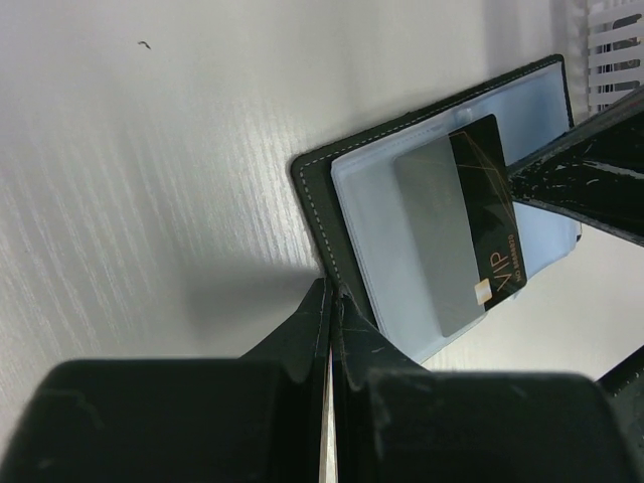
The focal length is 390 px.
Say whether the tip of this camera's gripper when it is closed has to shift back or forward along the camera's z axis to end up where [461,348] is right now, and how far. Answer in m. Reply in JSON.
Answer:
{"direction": "forward", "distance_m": 0.048}

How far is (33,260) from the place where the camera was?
105 millimetres

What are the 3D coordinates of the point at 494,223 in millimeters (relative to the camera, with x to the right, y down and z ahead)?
(73, -8, 171)

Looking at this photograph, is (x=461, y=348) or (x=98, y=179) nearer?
(x=98, y=179)

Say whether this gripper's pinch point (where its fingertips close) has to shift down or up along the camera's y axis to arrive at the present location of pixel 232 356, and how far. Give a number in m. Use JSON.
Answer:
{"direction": "down", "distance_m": 0.021}

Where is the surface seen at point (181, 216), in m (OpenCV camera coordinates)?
(-0.045, -0.008, 0.122)

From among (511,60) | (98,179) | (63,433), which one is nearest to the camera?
(63,433)

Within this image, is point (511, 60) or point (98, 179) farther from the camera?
point (511, 60)

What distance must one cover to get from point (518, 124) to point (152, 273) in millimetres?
165

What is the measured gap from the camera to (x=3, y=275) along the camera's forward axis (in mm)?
103

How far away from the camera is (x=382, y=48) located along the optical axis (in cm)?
14.6

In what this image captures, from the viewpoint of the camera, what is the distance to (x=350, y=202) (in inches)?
5.65

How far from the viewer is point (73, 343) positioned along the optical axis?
11.3 cm

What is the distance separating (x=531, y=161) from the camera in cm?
16.2

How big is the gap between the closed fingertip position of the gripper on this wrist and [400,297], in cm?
3.1

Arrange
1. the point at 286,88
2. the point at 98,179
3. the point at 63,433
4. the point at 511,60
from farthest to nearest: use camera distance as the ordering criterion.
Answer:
the point at 511,60
the point at 286,88
the point at 98,179
the point at 63,433

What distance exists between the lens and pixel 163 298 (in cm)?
12.3

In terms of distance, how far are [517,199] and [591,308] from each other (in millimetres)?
135

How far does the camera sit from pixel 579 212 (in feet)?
0.513

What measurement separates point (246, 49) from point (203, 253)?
66 millimetres

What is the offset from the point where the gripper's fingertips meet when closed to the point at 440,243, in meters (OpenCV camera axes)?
(0.046, -0.019, 0.013)

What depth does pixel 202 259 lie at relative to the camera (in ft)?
0.418

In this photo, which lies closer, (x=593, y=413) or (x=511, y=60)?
(x=593, y=413)

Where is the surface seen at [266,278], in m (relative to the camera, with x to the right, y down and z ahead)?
(-0.022, 0.013, 0.139)

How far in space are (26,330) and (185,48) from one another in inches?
3.60

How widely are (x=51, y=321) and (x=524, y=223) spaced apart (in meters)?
0.189

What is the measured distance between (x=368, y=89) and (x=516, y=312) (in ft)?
0.484
